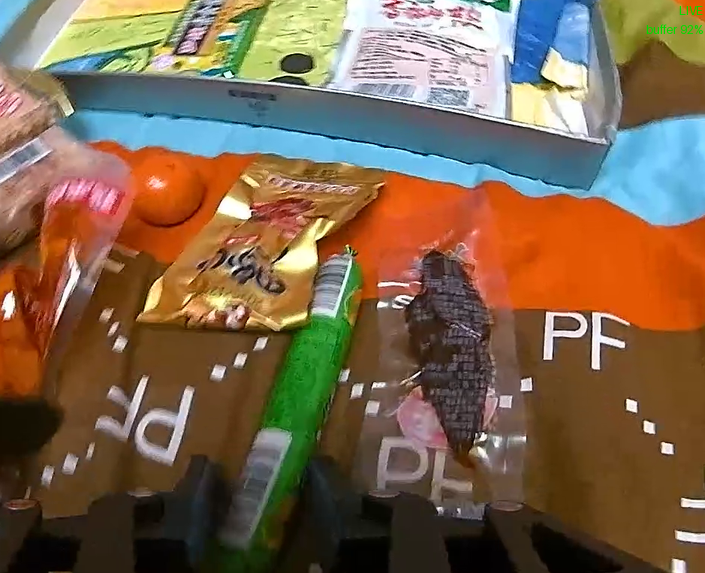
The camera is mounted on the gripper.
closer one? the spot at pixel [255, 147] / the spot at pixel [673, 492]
the spot at pixel [673, 492]

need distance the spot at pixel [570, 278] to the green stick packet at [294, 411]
roughly 0.115 metres

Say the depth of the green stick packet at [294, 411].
roughly 0.158 metres

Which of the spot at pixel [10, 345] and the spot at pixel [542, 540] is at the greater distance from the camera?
the spot at pixel [10, 345]

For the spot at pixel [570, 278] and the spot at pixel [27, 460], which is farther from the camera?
the spot at pixel [570, 278]

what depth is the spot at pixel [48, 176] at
roughly 0.217 metres

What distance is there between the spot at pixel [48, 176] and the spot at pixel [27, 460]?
roughly 0.127 metres

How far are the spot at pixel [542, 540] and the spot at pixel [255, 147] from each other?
roughly 0.227 metres

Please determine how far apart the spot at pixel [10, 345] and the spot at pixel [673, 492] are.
roughly 0.211 metres

